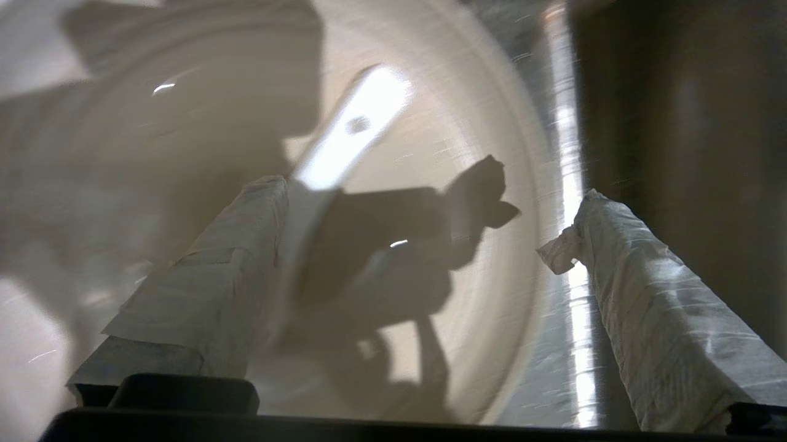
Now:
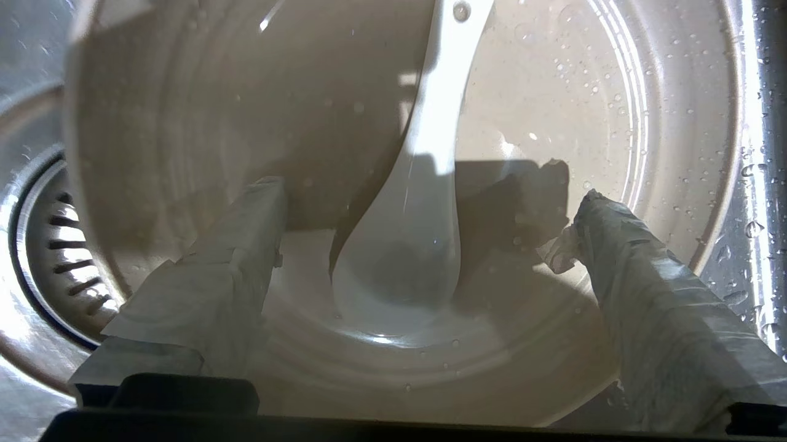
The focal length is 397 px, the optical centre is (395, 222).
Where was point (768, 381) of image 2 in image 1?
on the gripper
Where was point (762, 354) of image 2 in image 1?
on the gripper
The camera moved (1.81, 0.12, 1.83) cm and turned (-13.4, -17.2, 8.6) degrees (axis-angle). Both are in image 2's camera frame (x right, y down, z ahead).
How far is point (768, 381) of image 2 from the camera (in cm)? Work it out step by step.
In image 1: it moves with the camera, so can't triangulate
Depth by eye ≈ 6.9 cm
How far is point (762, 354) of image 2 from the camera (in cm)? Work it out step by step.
In image 1: it moves with the camera, so can't triangulate
Depth by eye ≈ 7.4 cm
